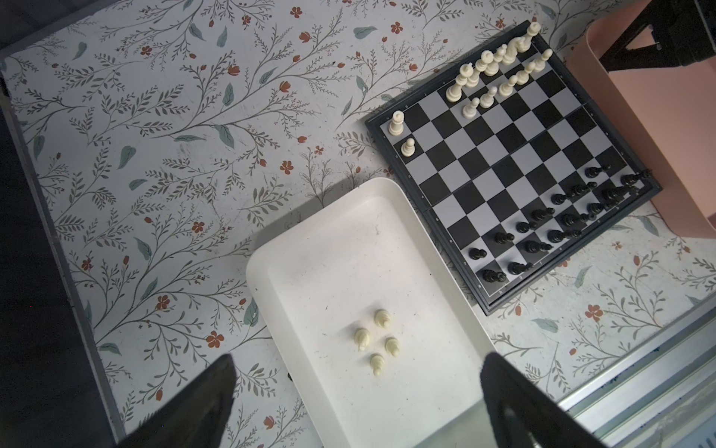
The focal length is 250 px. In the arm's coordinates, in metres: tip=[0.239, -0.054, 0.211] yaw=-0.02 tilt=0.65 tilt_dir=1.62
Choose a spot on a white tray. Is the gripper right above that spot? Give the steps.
White tray: at (356, 262)
Spot straight below the gripper: (364, 305)
Error right in the picture ~ -0.009 m
Error up in the picture ~ 0.047 m
Picture right, in the arm's axes = (cos(yaw), sin(yaw)) = (cos(-0.02), sin(-0.02)) = (1.000, -0.020)
Picture up, in the arm's axes = (-sin(yaw), cos(yaw)) = (0.020, 1.000)
Move = error right * picture right + error up * picture up = -0.009 * (1.000, -0.020) + 0.047 * (0.020, 1.000) = (-0.008, 0.047) m
Goal = tip + move = (0.239, -0.054) + (-0.008, 0.047) = (0.231, -0.007) m
Length of the move = sqrt((-0.008)**2 + 0.047**2) = 0.048 m
Lined up (within 0.02 m)? 0.048 >= 0.02, so no
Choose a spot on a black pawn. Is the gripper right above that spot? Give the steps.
Black pawn: at (476, 252)
Spot straight below the gripper: (364, 305)
Error right in the picture ~ 0.123 m
Error up in the picture ~ 0.055 m
Picture right, in the arm's axes = (cos(yaw), sin(yaw)) = (cos(-0.02), sin(-0.02)) = (1.000, -0.020)
Picture up, in the arm's axes = (-sin(yaw), cos(yaw)) = (0.020, 1.000)
Move = error right * picture right + error up * picture up = 0.123 * (1.000, -0.020) + 0.055 * (0.020, 1.000) = (0.124, 0.053) m
Goal = tip + move = (0.239, -0.054) + (0.124, 0.053) = (0.363, -0.001) m
Length of the move = sqrt(0.124**2 + 0.053**2) = 0.135 m
Lined up (within 0.02 m)? 0.135 >= 0.02, so no
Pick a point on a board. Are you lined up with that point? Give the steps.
Board: at (488, 167)
Spot straight below the gripper: (364, 305)
Error right in the picture ~ 0.146 m
Error up in the picture ~ 0.148 m
Picture right, in the arm's axes = (cos(yaw), sin(yaw)) = (cos(-0.02), sin(-0.02)) = (1.000, -0.020)
Picture up, in the arm's axes = (-sin(yaw), cos(yaw)) = (0.020, 1.000)
Move = error right * picture right + error up * picture up = 0.146 * (1.000, -0.020) + 0.148 * (0.020, 1.000) = (0.149, 0.145) m
Goal = tip + move = (0.239, -0.054) + (0.149, 0.145) = (0.388, 0.091) m
Length of the move = sqrt(0.149**2 + 0.145**2) = 0.208 m
Lined up (within 0.02 m)? 0.208 >= 0.02, so no
